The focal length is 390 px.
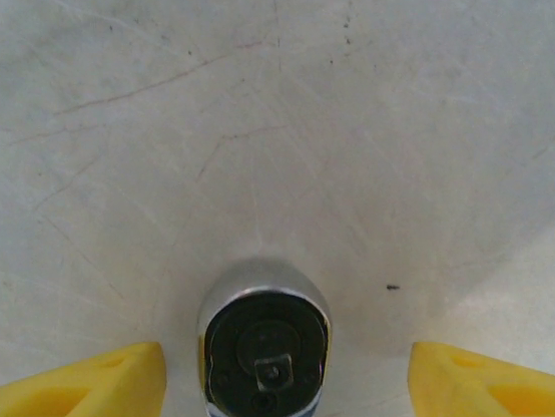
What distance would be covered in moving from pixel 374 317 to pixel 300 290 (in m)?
0.024

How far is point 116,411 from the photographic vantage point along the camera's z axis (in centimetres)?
6.8

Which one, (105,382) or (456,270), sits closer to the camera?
(105,382)

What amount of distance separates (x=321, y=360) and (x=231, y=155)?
0.147ft

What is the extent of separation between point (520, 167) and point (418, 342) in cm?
4.5

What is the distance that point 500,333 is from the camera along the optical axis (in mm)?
96

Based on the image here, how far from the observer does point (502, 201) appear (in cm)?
8.5

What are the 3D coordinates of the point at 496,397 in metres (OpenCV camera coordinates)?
(0.039, 0.034, 0.068)

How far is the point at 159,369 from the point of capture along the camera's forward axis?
89 millimetres

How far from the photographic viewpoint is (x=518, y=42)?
7.5cm

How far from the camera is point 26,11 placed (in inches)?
2.82

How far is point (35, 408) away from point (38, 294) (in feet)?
0.092

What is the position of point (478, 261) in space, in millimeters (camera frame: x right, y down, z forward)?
(46, 12, 89)

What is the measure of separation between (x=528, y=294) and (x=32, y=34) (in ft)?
0.391

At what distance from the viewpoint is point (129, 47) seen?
0.074 meters

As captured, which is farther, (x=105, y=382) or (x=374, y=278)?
(x=374, y=278)

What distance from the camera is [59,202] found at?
0.082m

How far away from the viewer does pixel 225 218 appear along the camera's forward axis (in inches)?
3.32

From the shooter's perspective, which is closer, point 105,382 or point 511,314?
point 105,382

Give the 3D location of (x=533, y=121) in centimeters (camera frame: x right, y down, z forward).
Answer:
(5.3, -1.8, 8.0)

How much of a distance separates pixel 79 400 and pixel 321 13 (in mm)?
82
